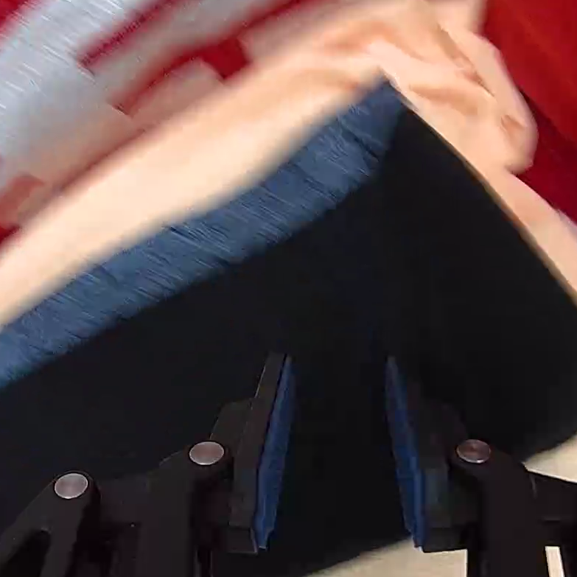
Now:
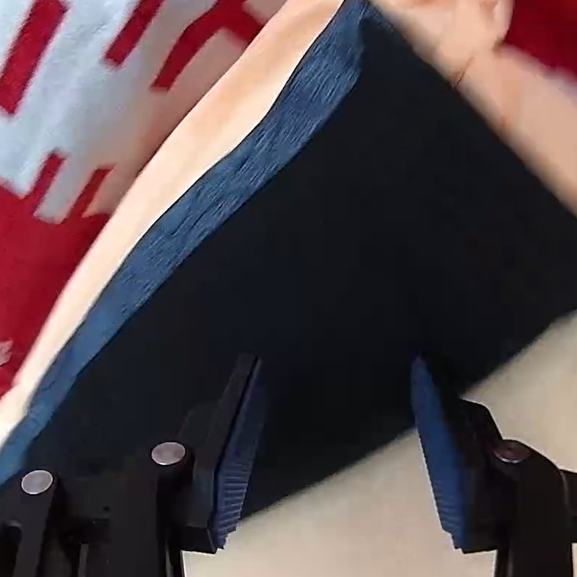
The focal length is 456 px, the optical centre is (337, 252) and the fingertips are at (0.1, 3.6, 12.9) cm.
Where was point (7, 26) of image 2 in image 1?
out of view
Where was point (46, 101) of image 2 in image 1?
out of view
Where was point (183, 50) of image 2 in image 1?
[163, 73]
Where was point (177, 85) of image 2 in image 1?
[140, 108]
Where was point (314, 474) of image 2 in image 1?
out of view
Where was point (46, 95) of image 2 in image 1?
out of view
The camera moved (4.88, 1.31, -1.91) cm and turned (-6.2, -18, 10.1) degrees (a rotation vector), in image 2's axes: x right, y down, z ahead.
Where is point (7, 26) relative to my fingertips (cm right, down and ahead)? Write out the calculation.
Match in image 1: out of view, so can't triangulate
Depth by eye ≈ 16.7 cm
Right of the camera ≈ -17.0 cm
Down from the camera ≈ -11.6 cm
From the fingertips = (right, down, depth) - fingertips = (-17.0, -11.6, 16.7) - (0.1, 3.6, 12.9) = (-17.1, -15.2, 3.8) cm
If I closed now, would that point be between the fingertips? no
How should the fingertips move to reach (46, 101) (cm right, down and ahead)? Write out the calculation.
Match in image 1: out of view, so can't triangulate
Depth by eye ≈ 20.8 cm
Right of the camera ≈ -16.4 cm
Down from the camera ≈ -8.5 cm
From the fingertips = (right, down, depth) - fingertips = (-16.4, -8.5, 20.8) - (0.1, 3.6, 12.9) = (-16.5, -12.1, 7.9) cm
If I closed now, would that point be between the fingertips? no
